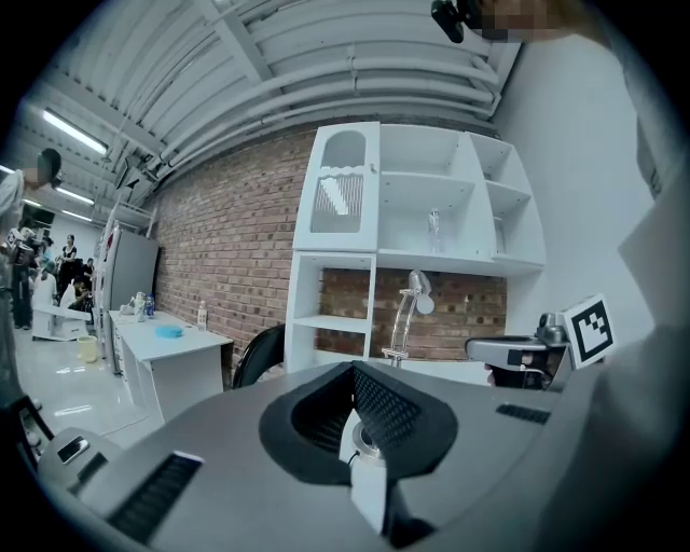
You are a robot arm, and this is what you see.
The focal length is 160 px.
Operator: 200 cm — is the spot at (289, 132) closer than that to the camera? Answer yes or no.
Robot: yes
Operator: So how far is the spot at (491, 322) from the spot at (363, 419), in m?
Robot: approx. 0.952 m
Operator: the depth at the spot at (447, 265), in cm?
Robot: approx. 57.9 cm
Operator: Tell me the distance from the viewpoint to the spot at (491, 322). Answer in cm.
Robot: approx. 66.8 cm
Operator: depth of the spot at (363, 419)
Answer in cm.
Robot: approx. 8.5 cm
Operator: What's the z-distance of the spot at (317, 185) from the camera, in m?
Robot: approx. 0.573 m
